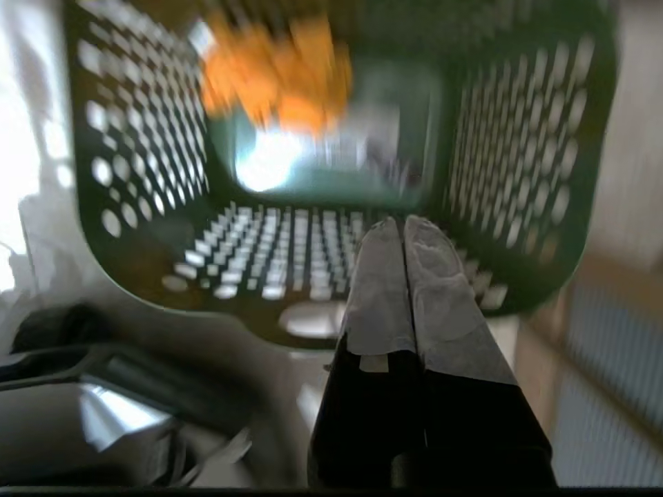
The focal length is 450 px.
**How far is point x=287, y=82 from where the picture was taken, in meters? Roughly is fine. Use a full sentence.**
Point x=287, y=82 appears at a camera distance of 0.52 meters.

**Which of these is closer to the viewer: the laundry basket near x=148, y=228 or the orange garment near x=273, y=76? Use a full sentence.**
Of the laundry basket near x=148, y=228 and the orange garment near x=273, y=76, the lower depth value goes to the laundry basket.

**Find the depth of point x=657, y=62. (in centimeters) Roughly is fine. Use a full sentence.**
Relative to the camera, point x=657, y=62 sits at a depth of 62 centimeters.

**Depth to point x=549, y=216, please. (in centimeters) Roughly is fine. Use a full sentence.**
Seen from the camera, point x=549, y=216 lies at a depth of 41 centimeters.

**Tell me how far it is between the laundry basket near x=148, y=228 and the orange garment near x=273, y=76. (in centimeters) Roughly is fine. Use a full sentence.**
distance from the laundry basket near x=148, y=228 to the orange garment near x=273, y=76 is roughly 23 centimeters

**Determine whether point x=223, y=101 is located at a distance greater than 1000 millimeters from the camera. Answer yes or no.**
No

